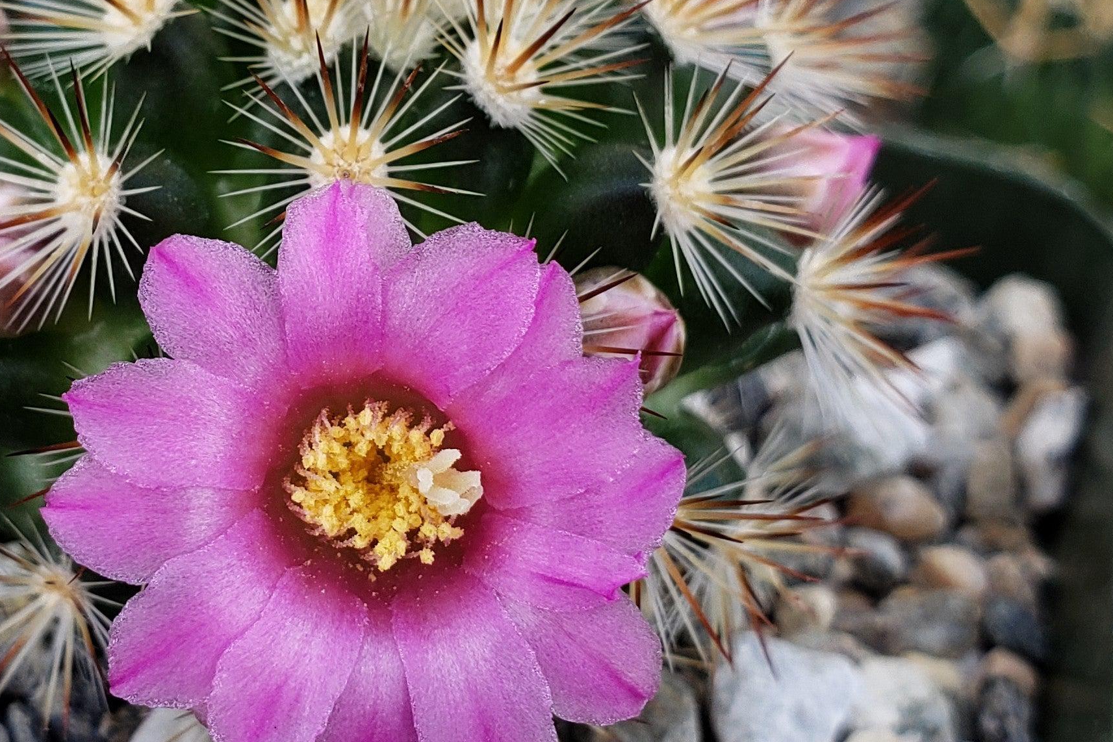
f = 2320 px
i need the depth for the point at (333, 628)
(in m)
Its depth is about 0.108 meters.
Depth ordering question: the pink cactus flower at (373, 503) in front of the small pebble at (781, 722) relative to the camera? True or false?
true
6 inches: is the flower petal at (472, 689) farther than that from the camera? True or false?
false
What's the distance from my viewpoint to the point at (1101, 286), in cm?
Around 16.7 centimeters.
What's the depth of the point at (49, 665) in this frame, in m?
It's roughly 0.132 meters from the lens.
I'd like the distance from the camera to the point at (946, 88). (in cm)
I'd say 22.1 centimeters.
